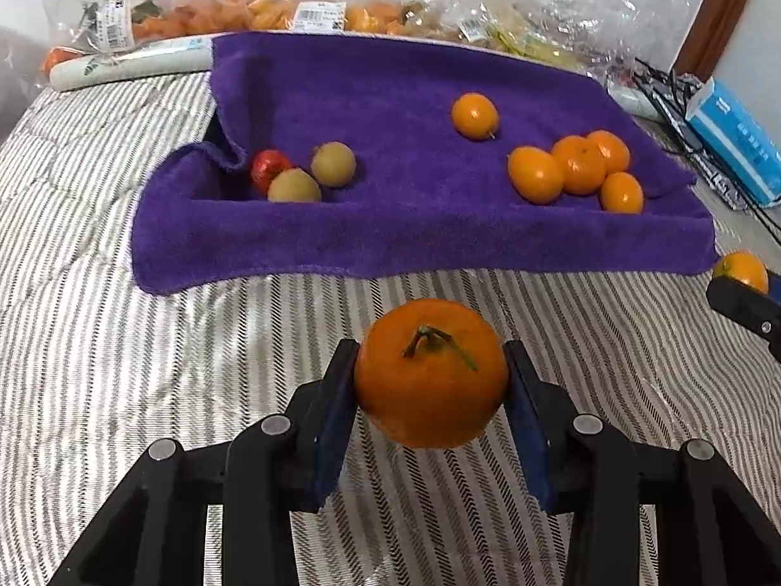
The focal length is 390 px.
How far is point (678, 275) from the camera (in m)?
0.25
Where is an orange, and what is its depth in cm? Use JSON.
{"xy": [431, 367], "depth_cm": 9.5}
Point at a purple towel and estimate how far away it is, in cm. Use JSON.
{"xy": [275, 83], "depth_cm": 26.4}
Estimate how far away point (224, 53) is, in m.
0.24
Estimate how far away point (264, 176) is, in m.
0.19
